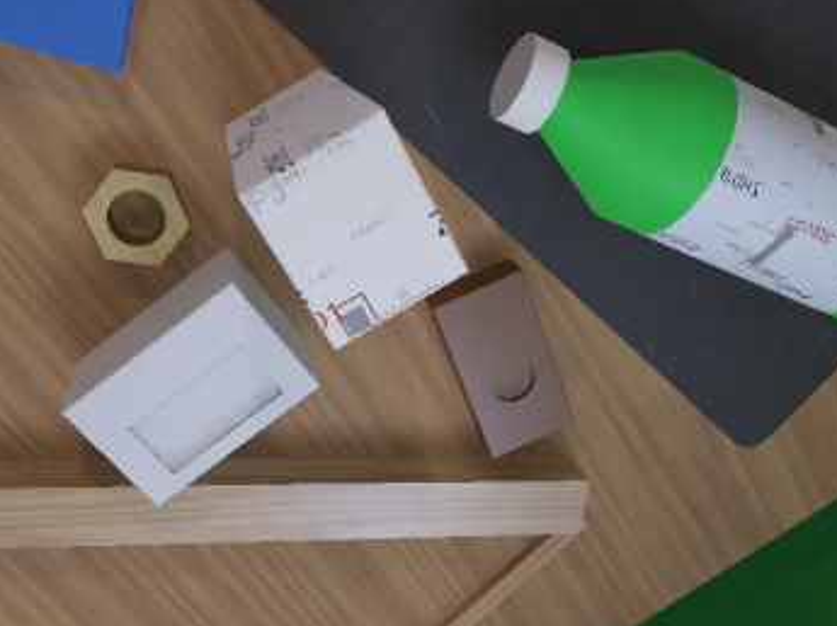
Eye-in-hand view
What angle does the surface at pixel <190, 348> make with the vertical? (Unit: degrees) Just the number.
90
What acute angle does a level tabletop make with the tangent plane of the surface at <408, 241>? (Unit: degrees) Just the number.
0
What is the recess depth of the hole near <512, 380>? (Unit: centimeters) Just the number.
0.3
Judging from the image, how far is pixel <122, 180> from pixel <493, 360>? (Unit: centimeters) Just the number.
15.7
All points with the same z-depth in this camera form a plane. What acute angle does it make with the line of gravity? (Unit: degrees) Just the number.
68
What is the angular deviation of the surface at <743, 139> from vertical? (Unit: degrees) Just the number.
68
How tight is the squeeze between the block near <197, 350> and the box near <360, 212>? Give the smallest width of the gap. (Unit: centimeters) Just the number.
2.2
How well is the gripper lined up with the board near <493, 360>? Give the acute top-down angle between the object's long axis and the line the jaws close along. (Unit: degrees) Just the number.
67
